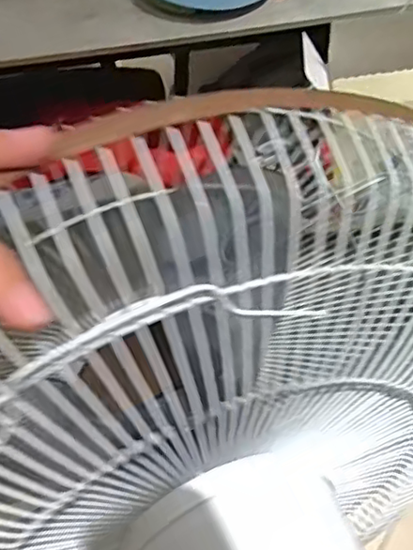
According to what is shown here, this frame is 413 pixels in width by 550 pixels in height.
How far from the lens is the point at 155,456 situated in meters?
0.250

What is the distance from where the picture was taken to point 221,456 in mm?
274

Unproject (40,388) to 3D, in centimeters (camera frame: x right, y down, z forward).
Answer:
(-5.2, 3.5, 19.8)

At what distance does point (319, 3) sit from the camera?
75.2 centimetres

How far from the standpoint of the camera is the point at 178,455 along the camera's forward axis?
0.258 m

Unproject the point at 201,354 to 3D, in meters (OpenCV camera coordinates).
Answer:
(-0.002, 0.028, 0.223)

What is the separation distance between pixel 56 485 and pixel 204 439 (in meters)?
0.060

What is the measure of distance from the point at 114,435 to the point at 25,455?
1.22 inches

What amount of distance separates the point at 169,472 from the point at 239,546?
43 mm

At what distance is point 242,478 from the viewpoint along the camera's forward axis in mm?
282

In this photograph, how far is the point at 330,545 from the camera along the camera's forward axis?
0.286 m

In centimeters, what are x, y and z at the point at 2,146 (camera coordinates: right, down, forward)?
(-6.0, -3.8, 18.2)

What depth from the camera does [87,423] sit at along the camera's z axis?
21.7cm

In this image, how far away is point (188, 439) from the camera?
9.84 inches

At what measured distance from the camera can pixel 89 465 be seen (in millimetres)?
230
